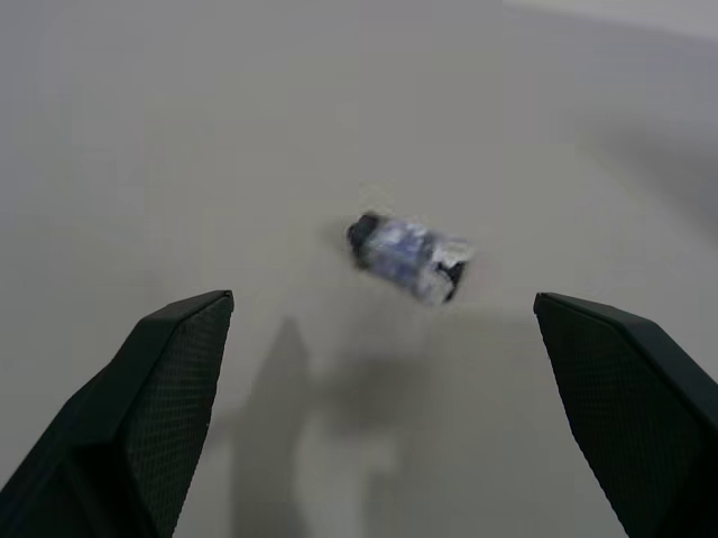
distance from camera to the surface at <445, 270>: 13.7 centimetres
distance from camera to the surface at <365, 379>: 12.6 centimetres
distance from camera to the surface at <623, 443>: 7.2 centimetres
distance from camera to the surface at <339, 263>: 14.6 centimetres
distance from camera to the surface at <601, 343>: 7.7 centimetres
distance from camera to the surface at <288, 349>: 13.1 centimetres
